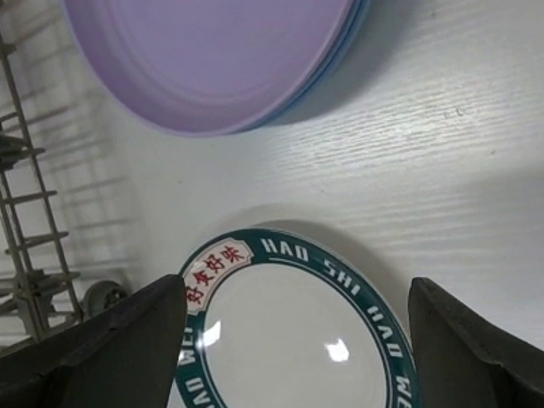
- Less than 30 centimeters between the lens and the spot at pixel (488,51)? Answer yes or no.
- yes
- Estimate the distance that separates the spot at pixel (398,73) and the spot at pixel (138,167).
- Between the spot at pixel (398,73) and the spot at pixel (138,167), the distance is 19.4 centimeters.
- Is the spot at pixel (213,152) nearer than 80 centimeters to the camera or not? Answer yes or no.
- yes
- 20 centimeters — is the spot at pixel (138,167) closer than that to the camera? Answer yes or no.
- no
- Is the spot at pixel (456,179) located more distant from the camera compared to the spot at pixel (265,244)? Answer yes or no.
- no
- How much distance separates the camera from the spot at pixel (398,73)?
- The distance between the camera and the spot at pixel (398,73) comes out to 25.9 centimeters.
